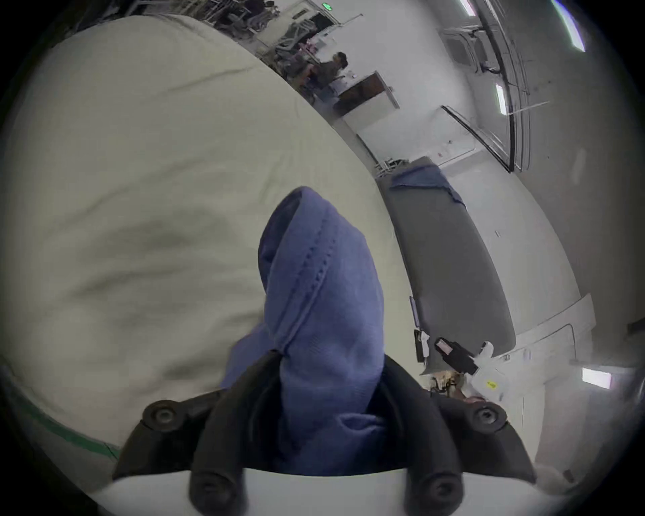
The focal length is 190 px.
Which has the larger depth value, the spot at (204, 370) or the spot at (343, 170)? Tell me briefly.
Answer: The spot at (343, 170), by depth.
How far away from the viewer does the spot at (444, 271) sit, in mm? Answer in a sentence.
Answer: I'd say 908 millimetres.
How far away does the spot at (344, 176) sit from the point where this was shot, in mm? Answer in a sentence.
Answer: The spot at (344, 176) sits about 846 millimetres away.
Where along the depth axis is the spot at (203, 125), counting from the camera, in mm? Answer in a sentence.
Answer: It's roughly 273 millimetres from the lens.
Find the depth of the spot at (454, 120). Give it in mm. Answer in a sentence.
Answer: It's roughly 5279 millimetres from the lens.
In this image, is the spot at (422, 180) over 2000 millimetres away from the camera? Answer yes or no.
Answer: no
